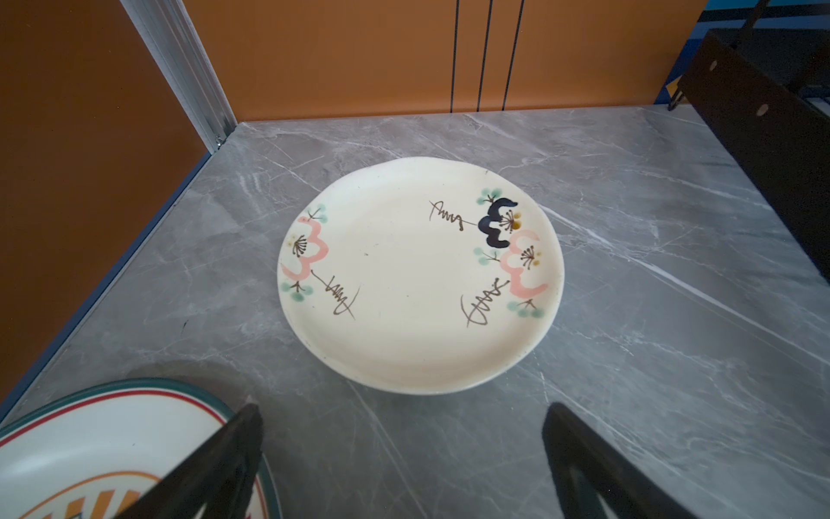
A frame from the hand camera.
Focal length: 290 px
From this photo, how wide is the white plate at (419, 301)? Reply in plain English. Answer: 0.188 m
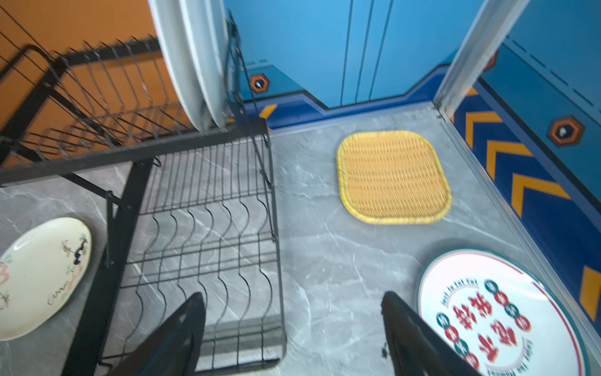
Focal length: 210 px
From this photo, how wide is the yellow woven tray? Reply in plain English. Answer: 0.202 m
